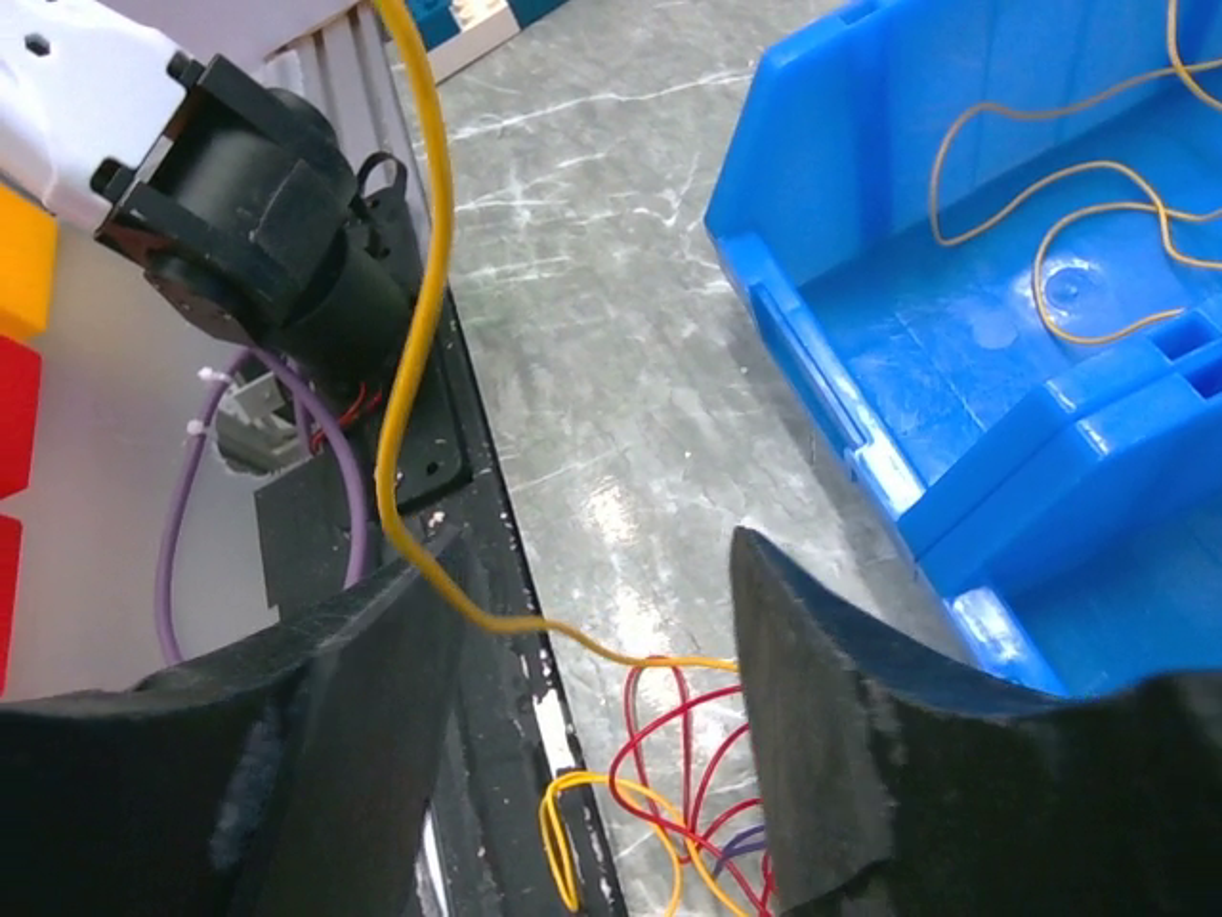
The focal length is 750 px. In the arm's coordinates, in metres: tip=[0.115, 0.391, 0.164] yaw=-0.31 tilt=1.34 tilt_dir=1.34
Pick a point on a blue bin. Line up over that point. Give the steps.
Blue bin: pixel (1041, 472)
Going straight down, the gripper lands at: (747, 673)
Gap right in the picture ≈ 0.090 m
Gap up in the picture ≈ 0.024 m
Picture right, in the arm's axes = (cos(yaw), sin(yaw)) = (cos(-0.31), sin(-0.31)) = (0.952, -0.305)
Picture up, in the arm's axes = (-sin(yaw), cos(yaw)) = (0.305, 0.952)
Move = gap right × picture right + gap up × picture up = 0.090 × (0.952, -0.305) + 0.024 × (0.305, 0.952) = (0.093, -0.005) m
New position = tip + move = (0.115, 0.391) + (0.093, -0.005) = (0.208, 0.386) m
Length of the move = √(0.093² + (-0.005)²) = 0.093 m
Lined up before moving (within 0.02 m)? 0.093 ≥ 0.02, so no
